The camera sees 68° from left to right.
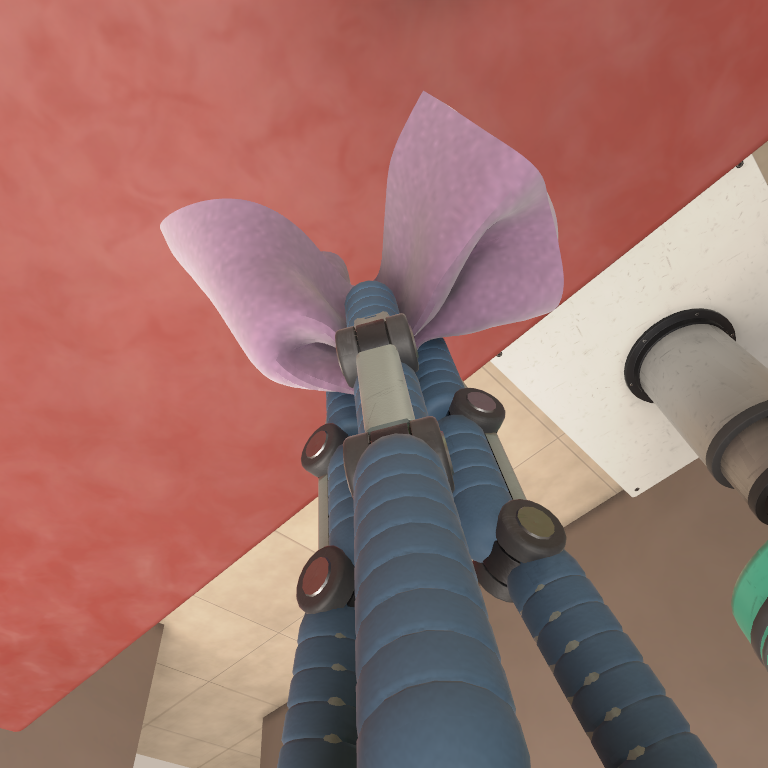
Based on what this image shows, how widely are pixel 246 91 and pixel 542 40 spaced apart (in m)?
0.174

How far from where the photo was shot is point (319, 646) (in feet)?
0.368

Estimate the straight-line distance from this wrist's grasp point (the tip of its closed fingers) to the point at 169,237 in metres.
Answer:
0.081

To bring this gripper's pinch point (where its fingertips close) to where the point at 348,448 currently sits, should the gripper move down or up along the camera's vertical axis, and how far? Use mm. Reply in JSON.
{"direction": "down", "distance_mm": 19}

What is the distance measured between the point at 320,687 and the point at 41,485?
46.8 cm

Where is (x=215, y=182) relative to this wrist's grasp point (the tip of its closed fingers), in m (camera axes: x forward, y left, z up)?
(0.181, 0.106, 0.119)

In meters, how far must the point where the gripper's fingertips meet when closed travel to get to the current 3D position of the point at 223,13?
0.248

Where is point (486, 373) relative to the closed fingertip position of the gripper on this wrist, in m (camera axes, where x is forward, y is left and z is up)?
(1.214, -0.249, 0.018)

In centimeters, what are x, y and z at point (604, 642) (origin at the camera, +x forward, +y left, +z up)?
(10.2, -3.9, -4.6)

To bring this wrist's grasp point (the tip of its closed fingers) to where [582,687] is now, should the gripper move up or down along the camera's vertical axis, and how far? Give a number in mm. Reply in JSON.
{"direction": "down", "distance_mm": 60}

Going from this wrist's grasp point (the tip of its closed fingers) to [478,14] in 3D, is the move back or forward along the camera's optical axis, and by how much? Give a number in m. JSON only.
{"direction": "forward", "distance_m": 0.145}

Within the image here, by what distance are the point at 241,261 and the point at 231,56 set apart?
0.220 metres

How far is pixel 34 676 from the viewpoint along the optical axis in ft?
2.101

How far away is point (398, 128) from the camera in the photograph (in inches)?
13.80

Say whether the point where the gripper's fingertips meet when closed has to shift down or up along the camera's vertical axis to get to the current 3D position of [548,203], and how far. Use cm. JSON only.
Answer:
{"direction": "up", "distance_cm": 4.2}

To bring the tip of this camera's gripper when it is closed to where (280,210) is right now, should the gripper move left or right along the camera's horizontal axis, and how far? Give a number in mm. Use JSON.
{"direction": "left", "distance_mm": 68}

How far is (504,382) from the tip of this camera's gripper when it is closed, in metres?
1.272

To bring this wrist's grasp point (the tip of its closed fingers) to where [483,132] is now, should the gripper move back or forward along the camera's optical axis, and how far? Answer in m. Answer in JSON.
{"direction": "back", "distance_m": 0.034}

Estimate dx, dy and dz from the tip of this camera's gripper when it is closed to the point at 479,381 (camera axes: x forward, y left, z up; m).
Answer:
(1.226, -0.234, -0.001)

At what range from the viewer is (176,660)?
76.67 inches
